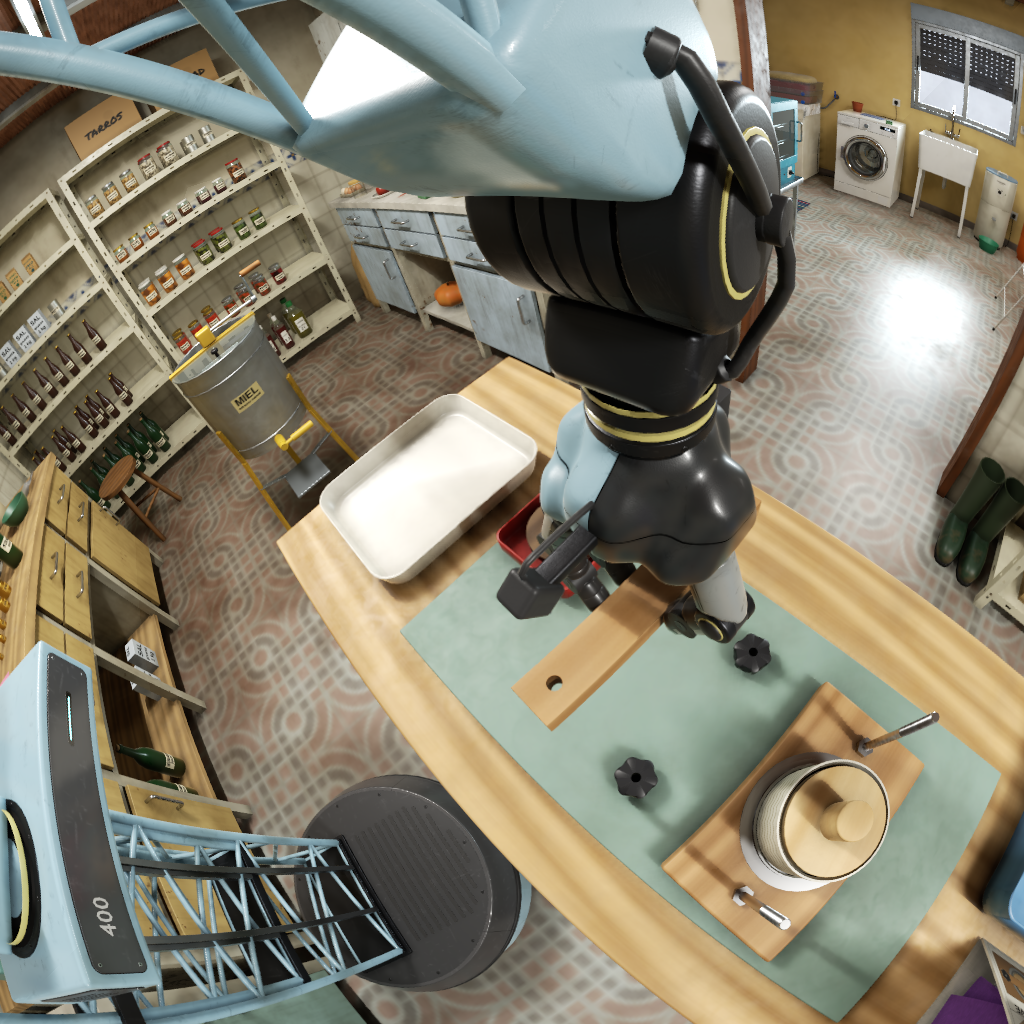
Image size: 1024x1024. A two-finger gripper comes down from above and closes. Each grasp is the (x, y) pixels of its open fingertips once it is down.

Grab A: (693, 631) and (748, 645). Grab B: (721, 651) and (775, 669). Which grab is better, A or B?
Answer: B

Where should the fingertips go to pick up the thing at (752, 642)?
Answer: [[727, 642], [772, 673]]

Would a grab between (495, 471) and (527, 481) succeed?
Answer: No

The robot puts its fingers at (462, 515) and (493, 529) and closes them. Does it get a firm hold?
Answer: Yes

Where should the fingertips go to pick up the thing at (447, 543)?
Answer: [[446, 529], [482, 539]]

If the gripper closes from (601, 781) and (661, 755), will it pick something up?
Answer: Yes

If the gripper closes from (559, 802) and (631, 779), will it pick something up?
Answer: No

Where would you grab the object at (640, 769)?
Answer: [[604, 774], [665, 782]]

